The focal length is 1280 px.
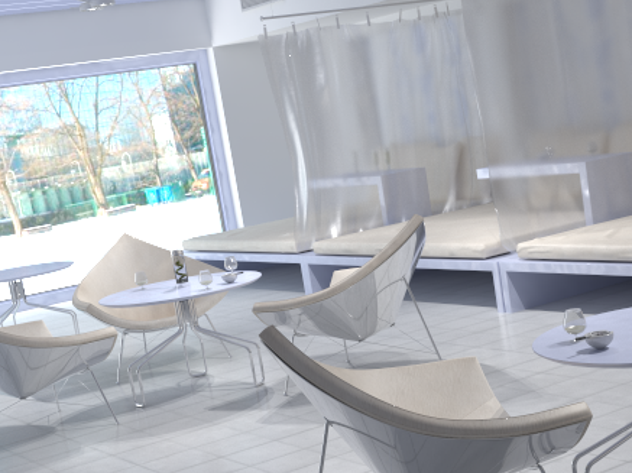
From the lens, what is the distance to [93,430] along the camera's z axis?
602cm

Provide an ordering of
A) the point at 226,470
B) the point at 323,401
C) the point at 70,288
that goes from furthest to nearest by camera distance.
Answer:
the point at 70,288, the point at 226,470, the point at 323,401

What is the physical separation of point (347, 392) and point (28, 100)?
10228mm

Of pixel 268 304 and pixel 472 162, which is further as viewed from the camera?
pixel 472 162

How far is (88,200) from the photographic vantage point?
13204 millimetres

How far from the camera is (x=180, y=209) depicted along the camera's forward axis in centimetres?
1372

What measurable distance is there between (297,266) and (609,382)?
6.04 metres

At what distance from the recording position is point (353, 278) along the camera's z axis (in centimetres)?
579

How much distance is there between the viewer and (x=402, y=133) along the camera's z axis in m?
9.66

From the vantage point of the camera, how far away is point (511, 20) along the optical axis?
24.1 ft

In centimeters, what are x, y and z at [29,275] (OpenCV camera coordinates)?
(-187, 26, 850)

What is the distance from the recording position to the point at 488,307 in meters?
7.59

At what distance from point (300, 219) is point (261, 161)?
10.0 feet

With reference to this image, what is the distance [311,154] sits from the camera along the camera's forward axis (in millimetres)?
9240

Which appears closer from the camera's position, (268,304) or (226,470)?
(226,470)

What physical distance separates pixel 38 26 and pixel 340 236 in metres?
3.65

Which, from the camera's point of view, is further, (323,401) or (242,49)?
(242,49)

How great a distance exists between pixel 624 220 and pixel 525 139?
75 cm

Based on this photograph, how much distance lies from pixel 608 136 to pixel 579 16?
2.41ft

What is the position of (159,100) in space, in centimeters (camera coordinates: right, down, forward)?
(-162, -140, 1361)

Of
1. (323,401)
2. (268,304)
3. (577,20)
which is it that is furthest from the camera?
(577,20)

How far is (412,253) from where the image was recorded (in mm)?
6021

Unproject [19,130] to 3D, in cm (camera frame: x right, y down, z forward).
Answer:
(-289, -102, 1285)
